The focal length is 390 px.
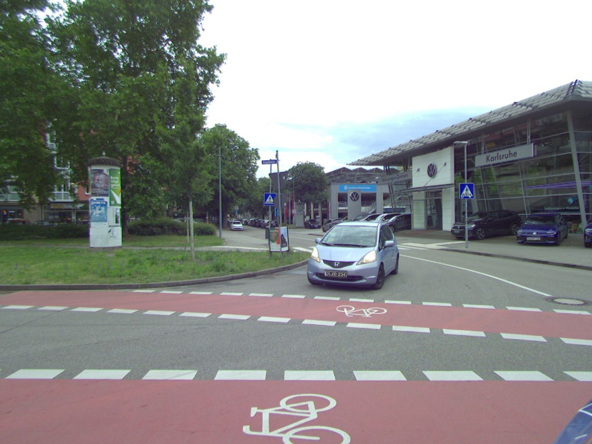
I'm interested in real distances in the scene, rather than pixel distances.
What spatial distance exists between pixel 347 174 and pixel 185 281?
221 ft

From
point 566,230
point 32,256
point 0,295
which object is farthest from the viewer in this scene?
point 566,230

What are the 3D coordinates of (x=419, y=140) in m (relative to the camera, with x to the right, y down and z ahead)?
(9.76, -6.21, 31.41)

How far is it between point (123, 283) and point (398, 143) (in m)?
27.9

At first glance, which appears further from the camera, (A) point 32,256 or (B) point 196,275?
(A) point 32,256

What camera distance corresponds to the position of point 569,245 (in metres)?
19.0

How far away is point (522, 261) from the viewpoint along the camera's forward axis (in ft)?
47.3

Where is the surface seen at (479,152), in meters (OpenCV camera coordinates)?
(13.26, -4.88, 28.95)

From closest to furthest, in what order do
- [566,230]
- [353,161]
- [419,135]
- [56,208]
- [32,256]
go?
[32,256] → [566,230] → [419,135] → [353,161] → [56,208]

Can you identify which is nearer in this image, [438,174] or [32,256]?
[32,256]

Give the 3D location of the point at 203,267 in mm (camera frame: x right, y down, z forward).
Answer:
(-2617, 1249, 10957)

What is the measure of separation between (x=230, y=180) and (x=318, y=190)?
54.1 feet

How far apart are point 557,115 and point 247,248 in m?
20.7

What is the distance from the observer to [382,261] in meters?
8.84

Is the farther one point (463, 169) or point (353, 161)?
point (353, 161)

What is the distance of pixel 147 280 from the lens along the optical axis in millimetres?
9360

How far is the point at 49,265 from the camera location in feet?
43.9

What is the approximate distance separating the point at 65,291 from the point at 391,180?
34658 millimetres

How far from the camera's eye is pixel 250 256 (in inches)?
591

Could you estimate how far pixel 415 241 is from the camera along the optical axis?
24.7 metres

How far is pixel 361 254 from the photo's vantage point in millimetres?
8754

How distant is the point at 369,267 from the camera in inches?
340

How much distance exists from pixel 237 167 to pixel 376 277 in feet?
177
